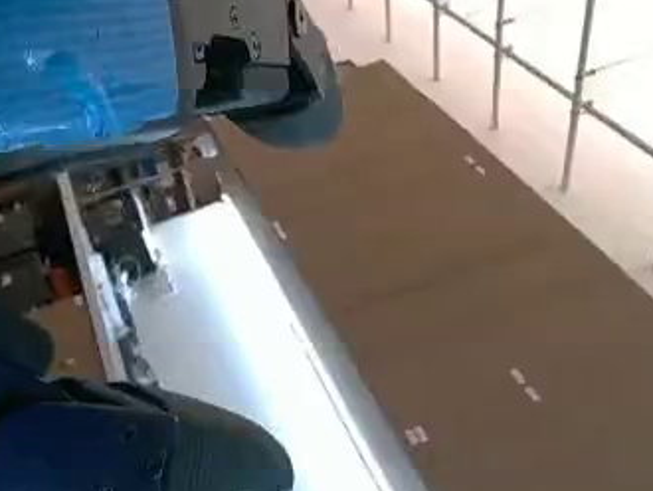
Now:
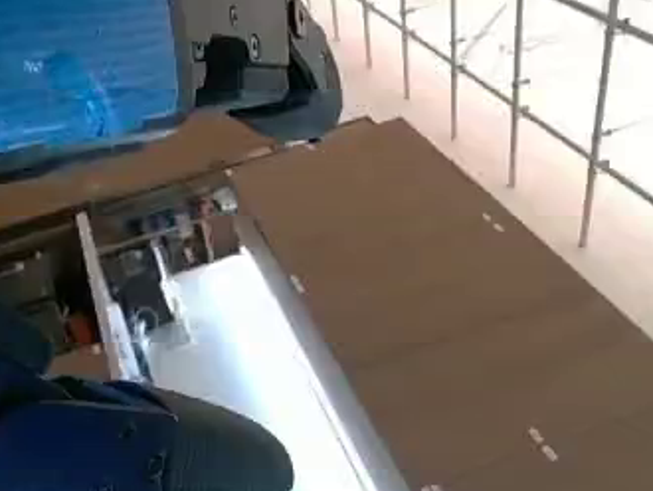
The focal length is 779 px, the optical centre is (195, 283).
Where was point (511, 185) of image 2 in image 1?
[494, 127]
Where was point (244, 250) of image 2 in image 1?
[225, 197]
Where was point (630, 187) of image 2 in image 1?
[614, 128]
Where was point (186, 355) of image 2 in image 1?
[170, 304]
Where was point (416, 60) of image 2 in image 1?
[398, 1]
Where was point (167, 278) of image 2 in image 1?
[148, 228]
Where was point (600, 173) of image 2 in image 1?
[583, 114]
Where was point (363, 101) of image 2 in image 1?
[344, 45]
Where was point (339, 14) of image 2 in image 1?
out of view
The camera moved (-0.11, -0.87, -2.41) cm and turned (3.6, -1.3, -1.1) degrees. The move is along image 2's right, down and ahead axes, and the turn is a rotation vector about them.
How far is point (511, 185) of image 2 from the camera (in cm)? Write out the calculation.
In image 1: (494, 127)
Lens distortion: small
With the camera's turn undone = (494, 127) rotated by (-3.6, 1.3, 1.1) degrees = (514, 182)
Parallax in x = 514 - 511 = 3 px, too small to triangulate
Depth by eye ≈ 349.1 cm
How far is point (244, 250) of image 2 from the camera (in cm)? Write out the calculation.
In image 1: (225, 197)
Lens distortion: small
With the camera's turn undone = (225, 197) rotated by (-3.6, 1.3, 1.1) degrees = (244, 247)
Parallax in y = 247 - 250 = -3 px, too small to triangulate
Depth by eye ≈ 348.7 cm
